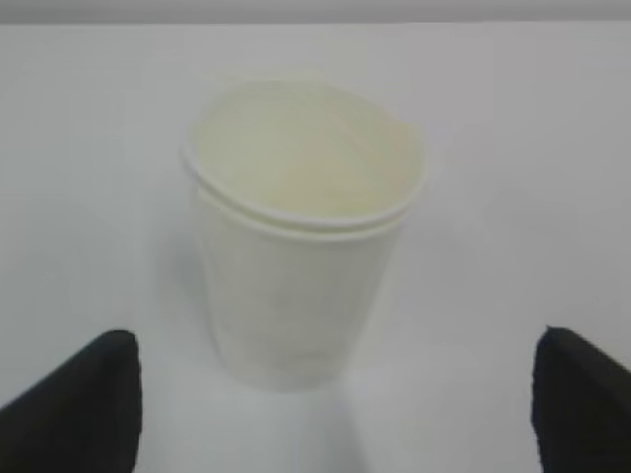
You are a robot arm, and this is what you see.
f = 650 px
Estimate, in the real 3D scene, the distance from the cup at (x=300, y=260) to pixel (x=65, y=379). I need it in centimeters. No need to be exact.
9 cm
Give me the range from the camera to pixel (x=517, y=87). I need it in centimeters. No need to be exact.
41 cm
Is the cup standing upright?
Yes, it's upright.
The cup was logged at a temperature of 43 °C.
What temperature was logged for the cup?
The cup was logged at 43 °C.
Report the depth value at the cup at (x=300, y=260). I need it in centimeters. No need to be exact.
18 cm
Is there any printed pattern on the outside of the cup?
No, it looks plain.
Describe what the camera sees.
A plain, pale cup with a rolled rim stands upright on a smooth, light grey surface. Two dark, blurry shapes, probably the gripper's fingers, poke in at the lower left and lower right corners. A thin line runs across the scene near the top.
